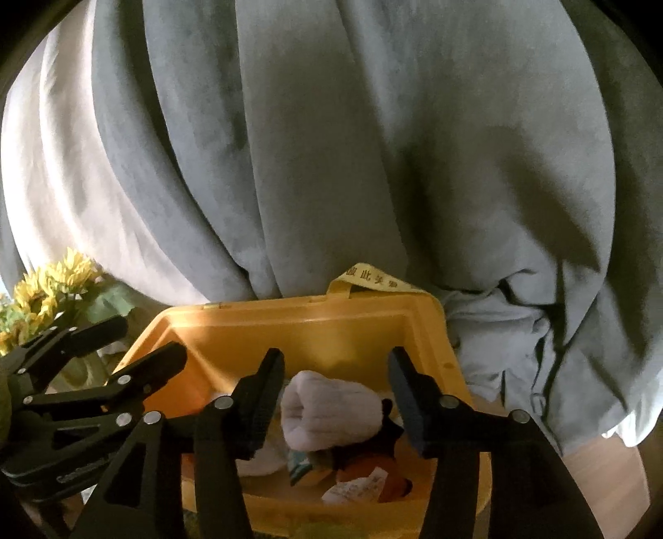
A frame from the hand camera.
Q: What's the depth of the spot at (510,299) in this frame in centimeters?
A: 25.3 cm
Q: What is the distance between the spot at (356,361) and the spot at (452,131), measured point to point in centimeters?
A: 22.8 cm
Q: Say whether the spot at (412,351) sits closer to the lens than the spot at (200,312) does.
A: yes
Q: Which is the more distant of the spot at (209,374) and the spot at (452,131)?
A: the spot at (209,374)
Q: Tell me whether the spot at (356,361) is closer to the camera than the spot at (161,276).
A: yes
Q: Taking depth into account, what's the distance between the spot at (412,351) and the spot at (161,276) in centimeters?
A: 36.6 cm
